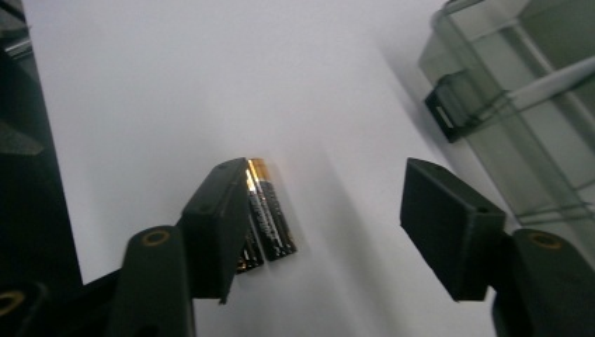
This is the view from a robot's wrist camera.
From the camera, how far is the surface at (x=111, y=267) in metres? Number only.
0.152

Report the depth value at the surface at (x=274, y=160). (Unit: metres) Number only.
0.161

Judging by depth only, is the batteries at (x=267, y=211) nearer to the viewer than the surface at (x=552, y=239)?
no

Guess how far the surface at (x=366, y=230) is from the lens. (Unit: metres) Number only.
0.149

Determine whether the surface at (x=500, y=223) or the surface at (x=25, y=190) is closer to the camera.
surface at (x=500, y=223)

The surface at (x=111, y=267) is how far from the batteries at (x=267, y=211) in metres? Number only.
0.085

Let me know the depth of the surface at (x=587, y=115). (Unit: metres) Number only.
0.155

